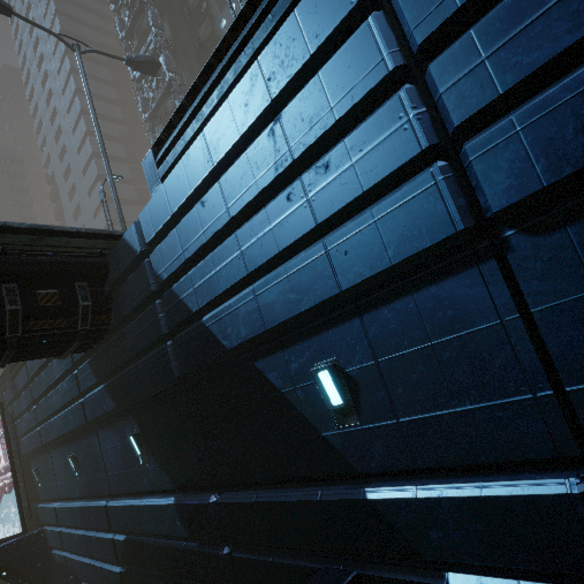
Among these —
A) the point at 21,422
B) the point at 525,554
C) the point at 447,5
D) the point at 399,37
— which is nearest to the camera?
the point at 525,554

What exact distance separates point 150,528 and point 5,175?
8083 cm

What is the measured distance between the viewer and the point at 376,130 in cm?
418

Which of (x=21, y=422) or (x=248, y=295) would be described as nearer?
(x=248, y=295)

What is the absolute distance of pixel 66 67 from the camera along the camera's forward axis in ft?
161

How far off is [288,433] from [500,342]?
133 inches

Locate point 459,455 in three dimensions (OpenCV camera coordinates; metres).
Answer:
(1.81, 1.78, 3.83)

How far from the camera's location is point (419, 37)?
3.83m

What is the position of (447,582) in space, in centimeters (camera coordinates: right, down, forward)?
(169, 316, 374)

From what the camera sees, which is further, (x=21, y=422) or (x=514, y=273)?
(x=21, y=422)

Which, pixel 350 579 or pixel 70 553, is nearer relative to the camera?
pixel 350 579

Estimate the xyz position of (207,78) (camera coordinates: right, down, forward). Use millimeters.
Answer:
(-1537, -3879, 7129)

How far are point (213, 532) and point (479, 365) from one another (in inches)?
235

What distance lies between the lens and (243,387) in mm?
6252

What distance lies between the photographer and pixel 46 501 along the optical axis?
54.6ft

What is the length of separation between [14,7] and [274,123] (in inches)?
3303

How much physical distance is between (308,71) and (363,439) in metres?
4.74

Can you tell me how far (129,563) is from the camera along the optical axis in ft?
31.3

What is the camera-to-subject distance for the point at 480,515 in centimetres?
349

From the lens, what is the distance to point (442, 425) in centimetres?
394

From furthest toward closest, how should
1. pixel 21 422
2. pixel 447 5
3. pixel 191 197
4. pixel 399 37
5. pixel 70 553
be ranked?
pixel 21 422 > pixel 70 553 > pixel 191 197 > pixel 399 37 > pixel 447 5

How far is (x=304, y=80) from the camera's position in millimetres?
4972

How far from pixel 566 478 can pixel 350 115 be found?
429 centimetres
